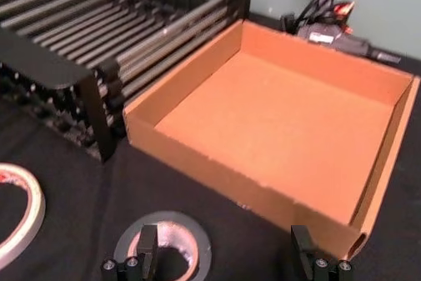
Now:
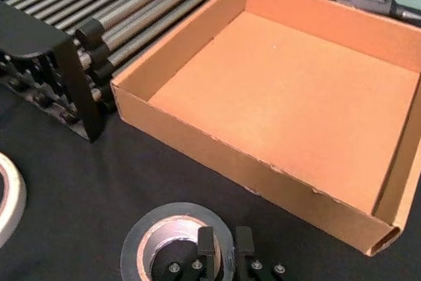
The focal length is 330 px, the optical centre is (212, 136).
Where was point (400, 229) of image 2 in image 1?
[366, 235]
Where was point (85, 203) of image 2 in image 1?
[97, 214]
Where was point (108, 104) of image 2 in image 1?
[119, 129]
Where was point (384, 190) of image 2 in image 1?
[360, 206]
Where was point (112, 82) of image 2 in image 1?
[124, 110]
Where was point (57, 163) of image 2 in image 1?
[73, 180]
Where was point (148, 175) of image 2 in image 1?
[153, 191]
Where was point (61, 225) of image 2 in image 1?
[75, 232]
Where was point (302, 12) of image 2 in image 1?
[290, 52]
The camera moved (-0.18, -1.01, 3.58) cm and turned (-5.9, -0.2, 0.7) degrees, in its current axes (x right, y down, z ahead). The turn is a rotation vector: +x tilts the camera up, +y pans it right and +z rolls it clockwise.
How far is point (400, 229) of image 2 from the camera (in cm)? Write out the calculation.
Match in image 1: (366, 235)
Lens distortion: small
With the camera's turn undone = (366, 235) rotated by (5.9, 0.2, -0.7) degrees = (365, 197)
Parallax in x = 365 - 400 = -35 px
Pixels from centre = 365 - 212 = 153 px
Depth = (focal length * move right - pixels from centre * move ahead) / parallax = (330 * (-0.18) - 153 * 3.58) / (-35) = (-59.4 - 547.74) / (-35) = -607.14 / (-35) = 17.3 cm
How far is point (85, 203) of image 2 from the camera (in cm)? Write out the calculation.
Match in image 1: (97, 214)
Lens distortion: small
With the camera's turn undone = (97, 214) rotated by (5.9, 0.2, -0.7) degrees = (101, 180)
Parallax in y = 180 - 203 = -23 px
Pixels from centre = 180 - 136 = 44 px
Depth = (focal length * move down - pixels from centre * move ahead) / parallax = (330 * (-1.01) - 44 * 3.58) / (-23) = (-333.3 - 157.52) / (-23) = -490.82 / (-23) = 21.3 cm
